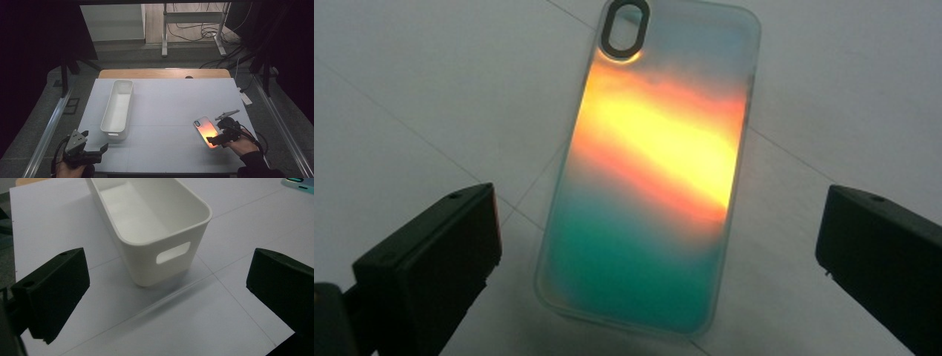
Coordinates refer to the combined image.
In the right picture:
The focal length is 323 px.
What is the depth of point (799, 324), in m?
0.136
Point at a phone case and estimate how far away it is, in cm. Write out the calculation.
Location: (650, 171)
Endpoints: (569, 146), (737, 179)
Span in the image = sqrt((737 - 569)^2 + (179 - 146)^2) = 171 px
True span: about 7.8 cm
Depth = focal length * true span / span in the image = 323 * 7.8 / 171 = 14.7 cm
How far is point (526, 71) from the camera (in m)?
0.158
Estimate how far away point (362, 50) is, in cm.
16.2
